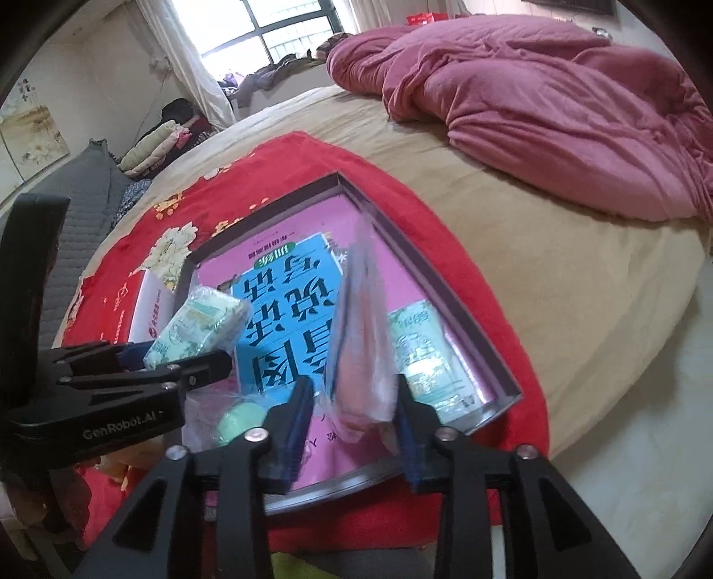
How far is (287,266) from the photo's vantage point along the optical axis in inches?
10.47

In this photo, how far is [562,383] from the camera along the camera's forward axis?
0.459 ft

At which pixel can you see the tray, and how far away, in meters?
(439, 289), 0.173 meters

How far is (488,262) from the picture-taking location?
0.671ft

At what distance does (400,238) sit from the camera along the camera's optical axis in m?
0.20

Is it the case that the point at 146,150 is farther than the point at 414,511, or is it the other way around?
the point at 146,150

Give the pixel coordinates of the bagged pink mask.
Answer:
(363, 339)

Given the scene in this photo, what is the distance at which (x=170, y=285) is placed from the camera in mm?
331

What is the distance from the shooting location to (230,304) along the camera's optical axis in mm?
169

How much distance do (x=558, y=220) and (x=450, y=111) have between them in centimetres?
21.5

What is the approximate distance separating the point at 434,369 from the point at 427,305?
0.143 ft

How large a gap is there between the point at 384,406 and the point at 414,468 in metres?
0.03

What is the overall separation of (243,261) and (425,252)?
0.20 metres

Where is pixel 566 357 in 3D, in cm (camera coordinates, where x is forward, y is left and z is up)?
(14.6, -14.8, -3.2)

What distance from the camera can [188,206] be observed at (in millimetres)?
511

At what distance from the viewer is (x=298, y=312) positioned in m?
0.22

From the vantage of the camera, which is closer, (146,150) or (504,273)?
(504,273)

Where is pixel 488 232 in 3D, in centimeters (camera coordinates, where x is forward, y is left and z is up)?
(22.3, -12.3, 7.3)
